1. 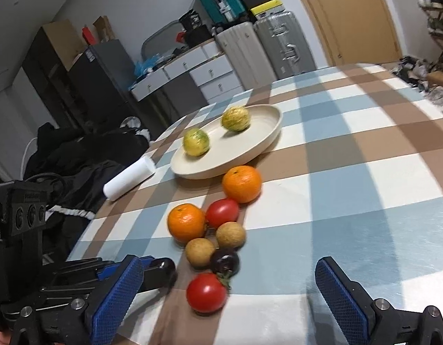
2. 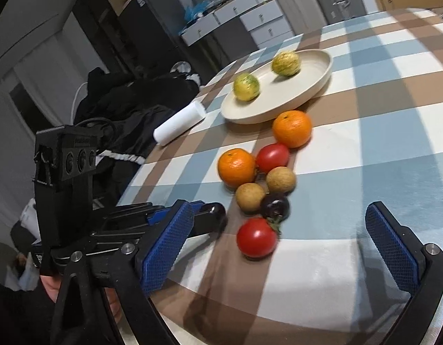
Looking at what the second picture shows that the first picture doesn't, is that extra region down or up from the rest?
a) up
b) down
b
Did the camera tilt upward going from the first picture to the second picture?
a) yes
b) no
b
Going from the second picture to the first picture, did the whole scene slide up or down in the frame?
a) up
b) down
b
